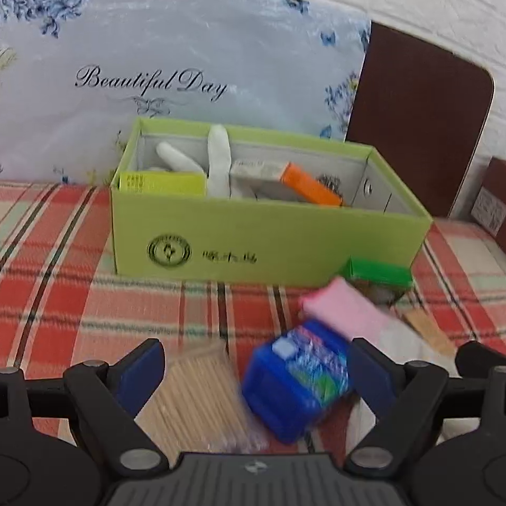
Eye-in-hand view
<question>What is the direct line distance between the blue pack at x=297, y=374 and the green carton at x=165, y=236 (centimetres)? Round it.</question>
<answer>15 centimetres</answer>
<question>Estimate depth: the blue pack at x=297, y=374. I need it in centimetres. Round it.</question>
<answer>22 centimetres</answer>
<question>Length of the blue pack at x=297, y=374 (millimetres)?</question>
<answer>74 millimetres</answer>
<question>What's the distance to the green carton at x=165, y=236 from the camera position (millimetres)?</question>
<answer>305 millimetres</answer>
